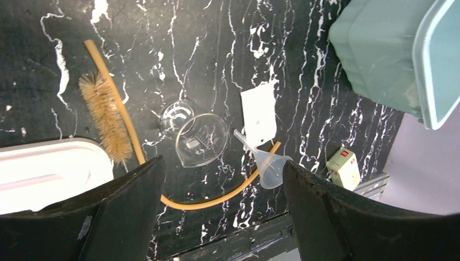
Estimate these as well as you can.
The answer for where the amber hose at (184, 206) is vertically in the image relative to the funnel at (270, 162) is down.
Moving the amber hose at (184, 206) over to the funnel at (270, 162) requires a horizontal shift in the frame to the right.
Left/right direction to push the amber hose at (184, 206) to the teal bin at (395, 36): right.
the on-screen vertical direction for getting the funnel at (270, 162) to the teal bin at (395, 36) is up
